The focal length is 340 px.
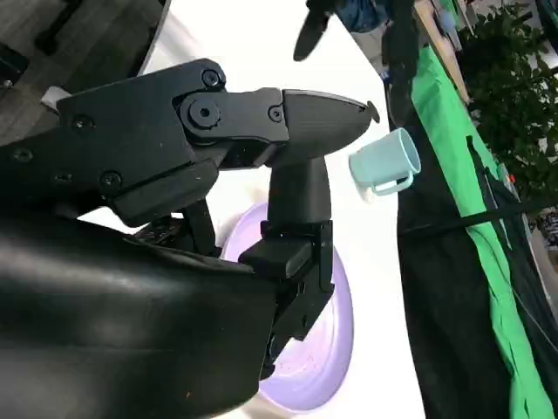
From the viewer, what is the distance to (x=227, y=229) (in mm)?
344

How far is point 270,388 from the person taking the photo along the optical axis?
0.285m

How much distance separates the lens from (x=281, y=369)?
31.1cm

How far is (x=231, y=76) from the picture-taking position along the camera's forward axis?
1.416 feet

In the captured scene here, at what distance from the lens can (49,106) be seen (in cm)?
93.0
